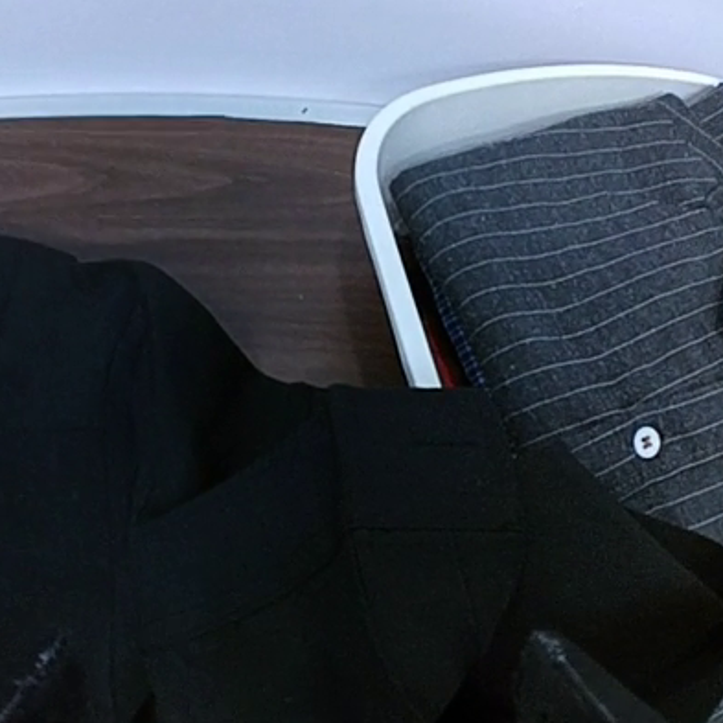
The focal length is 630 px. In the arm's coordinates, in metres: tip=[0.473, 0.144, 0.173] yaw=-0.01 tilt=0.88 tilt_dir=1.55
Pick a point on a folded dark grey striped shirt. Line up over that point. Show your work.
Folded dark grey striped shirt: pixel (615, 291)
Going straight down, the gripper lands at: (299, 653)
Gap right in the picture ≈ 0.128 m
Gap up in the picture ≈ 0.127 m
Picture right, in the arm's axes = (cos(yaw), sin(yaw)) = (cos(-0.01), sin(-0.01)) = (1.000, -0.010)
Picture up, in the arm's axes = (-sin(yaw), cos(yaw)) = (0.010, 1.000)
Move = gap right × picture right + gap up × picture up = 0.128 × (1.000, -0.010) + 0.127 × (0.010, 1.000) = (0.129, 0.126) m
Target = tip + move = (0.473, 0.144) + (0.129, 0.126) = (0.602, 0.270) m
Length of the move = √(0.129² + 0.126²) = 0.180 m
Lined up already (within 0.02 m)? 0.180 ≥ 0.02, so no
